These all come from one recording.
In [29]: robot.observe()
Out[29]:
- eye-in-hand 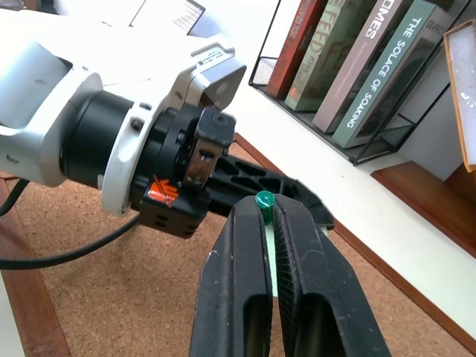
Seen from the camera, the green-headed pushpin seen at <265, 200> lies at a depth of 9.8 centimetres.
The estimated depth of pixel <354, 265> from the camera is 28.1 centimetres.
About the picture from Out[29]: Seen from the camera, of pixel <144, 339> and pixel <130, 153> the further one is pixel <144, 339>.
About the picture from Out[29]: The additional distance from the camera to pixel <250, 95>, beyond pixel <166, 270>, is 35.1 centimetres.
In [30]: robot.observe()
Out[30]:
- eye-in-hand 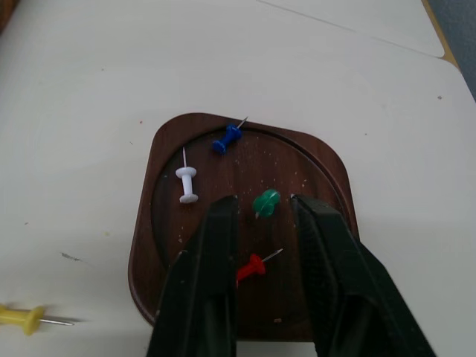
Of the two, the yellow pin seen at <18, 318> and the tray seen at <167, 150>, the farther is the tray.
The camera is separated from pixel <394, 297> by 6.0 centimetres.
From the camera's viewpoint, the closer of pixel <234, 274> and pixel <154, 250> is pixel <234, 274>.
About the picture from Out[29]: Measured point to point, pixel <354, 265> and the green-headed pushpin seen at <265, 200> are 22.4 centimetres apart.
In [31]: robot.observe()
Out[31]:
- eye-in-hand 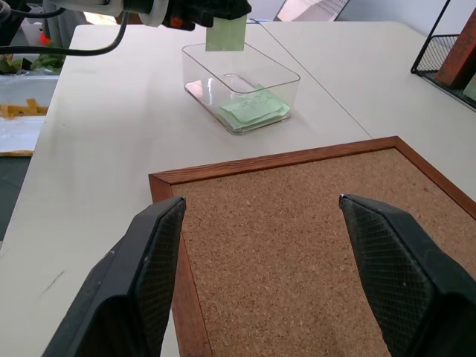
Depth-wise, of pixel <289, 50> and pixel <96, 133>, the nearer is pixel <96, 133>.
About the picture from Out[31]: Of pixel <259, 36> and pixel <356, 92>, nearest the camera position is pixel <356, 92>.
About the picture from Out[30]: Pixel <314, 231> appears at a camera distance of 7.3 centimetres.
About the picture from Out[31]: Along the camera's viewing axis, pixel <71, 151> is 30.2 centimetres out.
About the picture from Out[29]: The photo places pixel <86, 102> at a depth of 13.5 centimetres.
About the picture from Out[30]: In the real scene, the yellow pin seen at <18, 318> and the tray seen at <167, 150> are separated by 7.8 centimetres, point to point.
